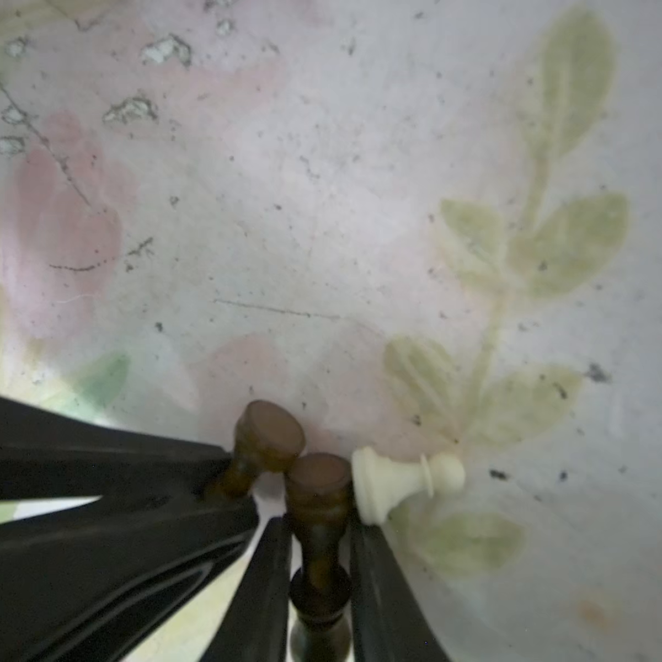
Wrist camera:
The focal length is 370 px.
[request] What's the planar correction from the current tool axis to the white pawn?
[reply] Shift 1.6 cm right and 1.9 cm up.
[request] What's the camera's distance to the white pawn?
[reply] 8.6 cm, roughly.
